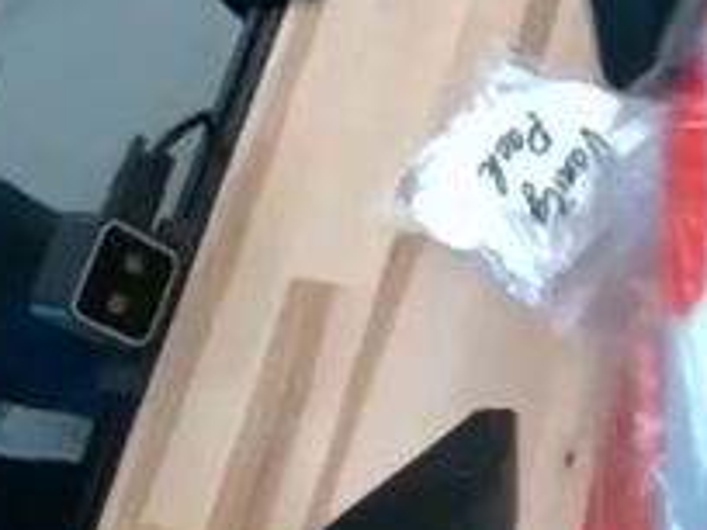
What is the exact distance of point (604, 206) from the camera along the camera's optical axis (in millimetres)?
404

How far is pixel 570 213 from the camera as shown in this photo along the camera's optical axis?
404 millimetres

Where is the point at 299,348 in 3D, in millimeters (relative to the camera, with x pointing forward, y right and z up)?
(470, -19, -34)

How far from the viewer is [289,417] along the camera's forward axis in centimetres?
46.0

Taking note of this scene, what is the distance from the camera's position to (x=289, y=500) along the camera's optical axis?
0.45 m

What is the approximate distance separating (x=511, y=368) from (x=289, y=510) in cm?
10.3

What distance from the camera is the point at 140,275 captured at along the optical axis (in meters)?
0.49

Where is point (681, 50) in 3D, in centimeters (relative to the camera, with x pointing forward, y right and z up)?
(9.8, 3.0, 1.9)

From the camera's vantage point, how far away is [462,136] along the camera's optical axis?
43.2 centimetres

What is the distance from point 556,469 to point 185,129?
24.0 cm

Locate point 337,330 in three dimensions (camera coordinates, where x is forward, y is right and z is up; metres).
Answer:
(0.464, -0.004, -0.026)

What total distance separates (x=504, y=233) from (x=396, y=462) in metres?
0.10

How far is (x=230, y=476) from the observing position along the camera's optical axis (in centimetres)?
46.5

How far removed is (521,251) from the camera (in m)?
0.41

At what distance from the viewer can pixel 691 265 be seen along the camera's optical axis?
0.09 metres
